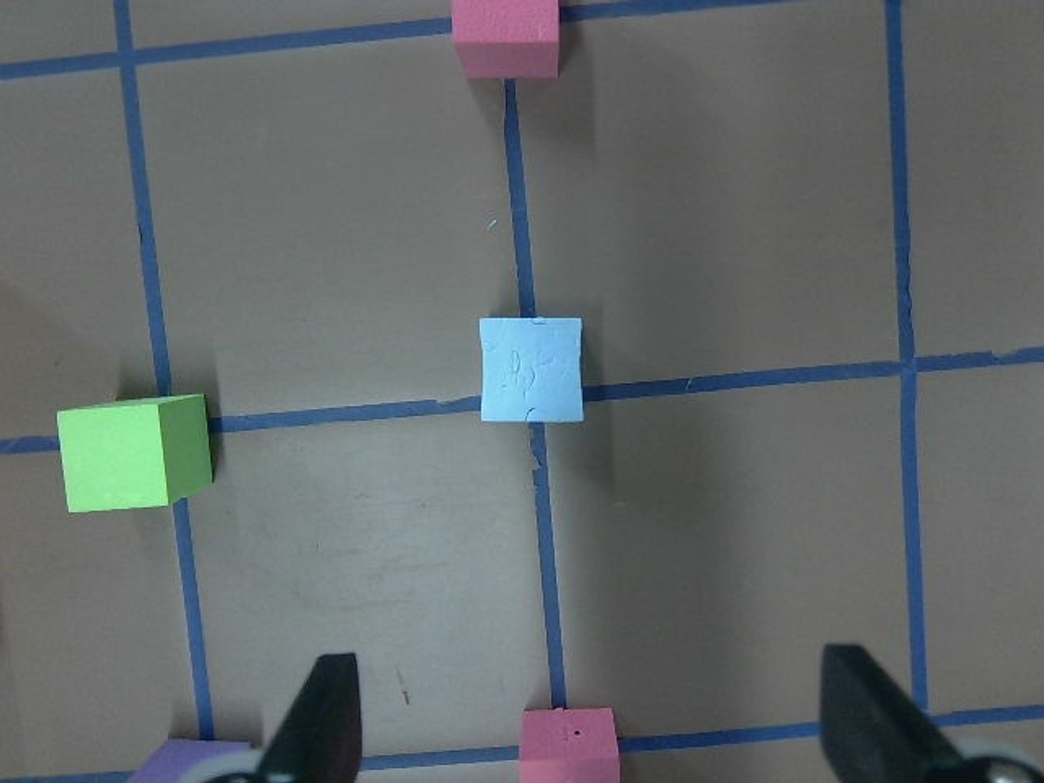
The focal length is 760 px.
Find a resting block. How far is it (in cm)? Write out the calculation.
Position in the image: (132, 452)
Edges: (130, 402), (140, 506)
Size in pixels = √((140 − 130)² + (506 − 402)²) = 104 px
Actual size ≈ 6.1 cm
Distance = focal length × actual size / size in pixels = 760 × 6.1 / 104 = 44.6 cm
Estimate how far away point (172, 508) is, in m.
0.50
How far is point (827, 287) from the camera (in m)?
0.48
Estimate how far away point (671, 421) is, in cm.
49.1
